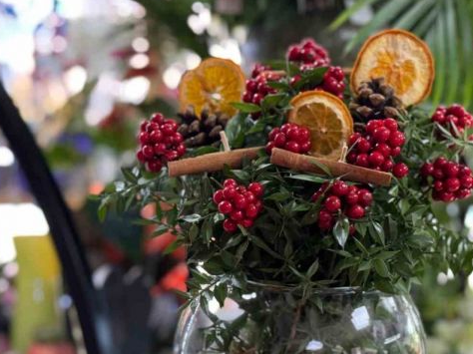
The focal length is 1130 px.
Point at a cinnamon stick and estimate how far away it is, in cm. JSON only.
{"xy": [331, 166], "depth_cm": 71.5}
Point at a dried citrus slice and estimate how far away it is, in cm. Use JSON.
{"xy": [396, 65], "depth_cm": 79.6}
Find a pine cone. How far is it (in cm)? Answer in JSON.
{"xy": [375, 102], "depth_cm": 75.9}
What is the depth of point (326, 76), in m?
0.773
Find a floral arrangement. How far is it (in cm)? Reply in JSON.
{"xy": [309, 174], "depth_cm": 71.8}
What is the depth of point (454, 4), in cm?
115.2
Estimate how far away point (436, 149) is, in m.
0.766
